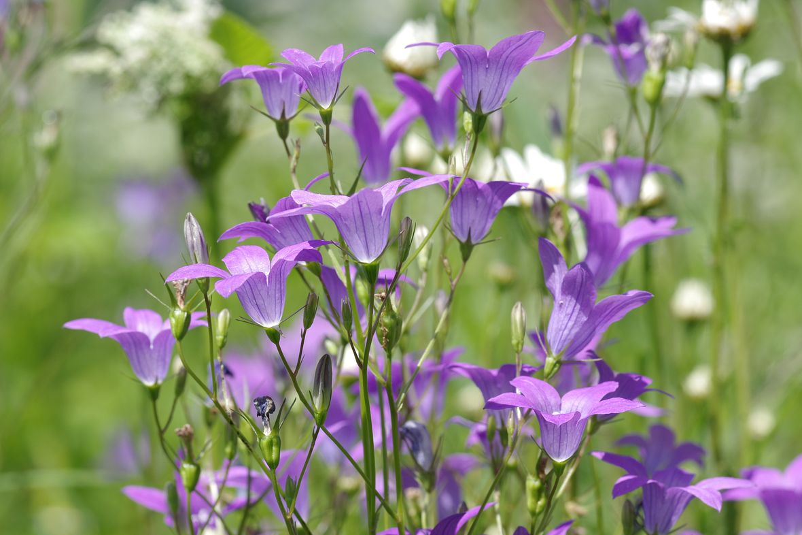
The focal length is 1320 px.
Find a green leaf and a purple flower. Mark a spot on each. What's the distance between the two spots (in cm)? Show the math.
Green leaf: at (240, 41), depth ≈ 47.4 cm
Purple flower: at (360, 214), depth ≈ 25.9 cm
Offset across the image ≈ 8.6 cm
Depth offset = 47.4 - 25.9 = 21.5 cm
Total distance = √(offset across the image² + depth offset²) = √(8.6² + 21.5²) = 23.2 cm
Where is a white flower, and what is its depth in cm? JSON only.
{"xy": [716, 79], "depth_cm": 45.1}
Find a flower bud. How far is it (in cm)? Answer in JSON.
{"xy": [321, 388], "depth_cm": 26.5}
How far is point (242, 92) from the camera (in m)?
0.488
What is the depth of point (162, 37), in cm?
46.6
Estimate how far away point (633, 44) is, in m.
0.378
